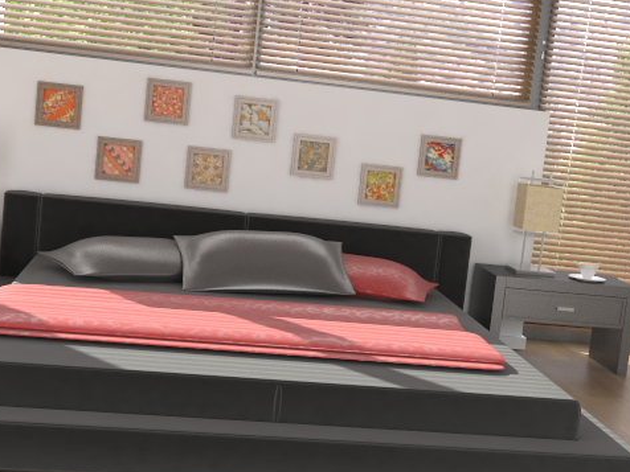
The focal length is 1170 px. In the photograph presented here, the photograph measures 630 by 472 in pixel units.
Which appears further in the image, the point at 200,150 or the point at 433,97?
the point at 433,97

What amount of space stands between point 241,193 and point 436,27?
134 centimetres

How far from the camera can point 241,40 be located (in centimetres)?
582

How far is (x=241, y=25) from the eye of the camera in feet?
19.1

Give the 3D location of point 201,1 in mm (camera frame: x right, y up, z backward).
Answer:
(-544, 1134, -5759)

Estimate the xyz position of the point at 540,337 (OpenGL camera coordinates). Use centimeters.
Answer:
(121, -55, -621)

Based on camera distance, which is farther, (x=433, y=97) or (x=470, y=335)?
(x=433, y=97)

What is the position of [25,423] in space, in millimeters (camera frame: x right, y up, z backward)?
(-767, -501, -3185)

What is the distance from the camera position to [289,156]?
563 cm

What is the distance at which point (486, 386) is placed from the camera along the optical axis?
358 cm

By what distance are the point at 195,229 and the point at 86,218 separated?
483 millimetres

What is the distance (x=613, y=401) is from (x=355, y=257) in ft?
4.21

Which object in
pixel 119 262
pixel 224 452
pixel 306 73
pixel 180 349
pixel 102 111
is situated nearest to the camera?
pixel 224 452

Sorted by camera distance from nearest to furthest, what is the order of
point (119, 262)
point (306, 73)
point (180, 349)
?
point (180, 349) → point (119, 262) → point (306, 73)

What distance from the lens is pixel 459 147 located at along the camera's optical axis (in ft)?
18.7

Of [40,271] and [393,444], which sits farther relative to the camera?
[40,271]

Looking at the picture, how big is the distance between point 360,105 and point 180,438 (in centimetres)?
274

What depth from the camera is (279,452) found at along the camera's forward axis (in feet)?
10.7

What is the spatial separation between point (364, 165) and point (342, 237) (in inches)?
15.4

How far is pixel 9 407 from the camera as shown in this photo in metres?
3.30

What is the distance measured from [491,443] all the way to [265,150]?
2550 mm

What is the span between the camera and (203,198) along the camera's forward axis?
561cm

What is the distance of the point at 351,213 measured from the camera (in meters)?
5.70
